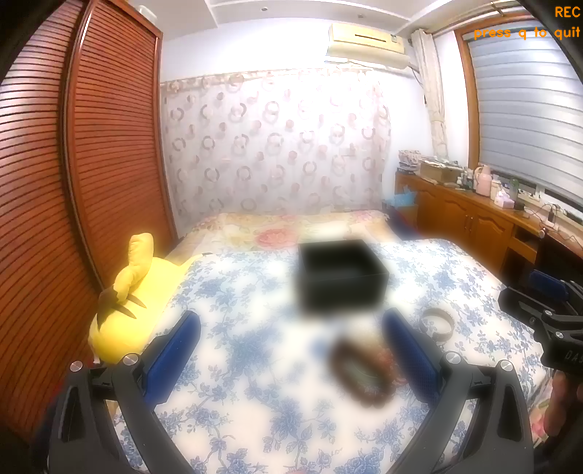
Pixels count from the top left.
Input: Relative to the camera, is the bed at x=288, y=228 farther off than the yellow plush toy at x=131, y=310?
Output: yes
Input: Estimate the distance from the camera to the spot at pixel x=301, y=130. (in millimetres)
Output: around 1958 millimeters
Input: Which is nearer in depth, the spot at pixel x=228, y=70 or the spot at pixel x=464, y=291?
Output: the spot at pixel x=464, y=291
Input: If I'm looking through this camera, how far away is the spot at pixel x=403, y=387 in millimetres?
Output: around 199 millimeters
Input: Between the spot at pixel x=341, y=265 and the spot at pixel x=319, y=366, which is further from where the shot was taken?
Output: the spot at pixel x=341, y=265
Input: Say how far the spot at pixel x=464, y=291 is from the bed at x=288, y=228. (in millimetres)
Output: around 1144 millimeters
